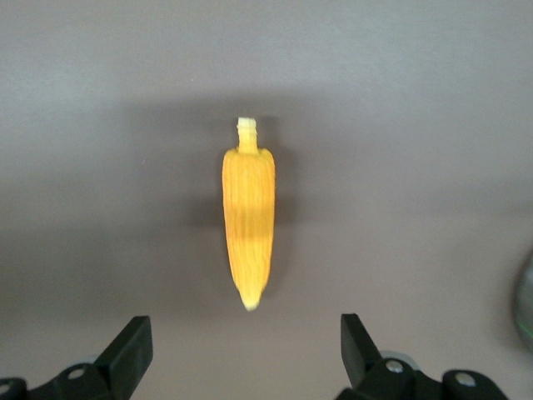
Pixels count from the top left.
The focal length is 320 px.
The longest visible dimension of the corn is 206 mm.
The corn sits 296 mm from the camera.
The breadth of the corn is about 49 mm.
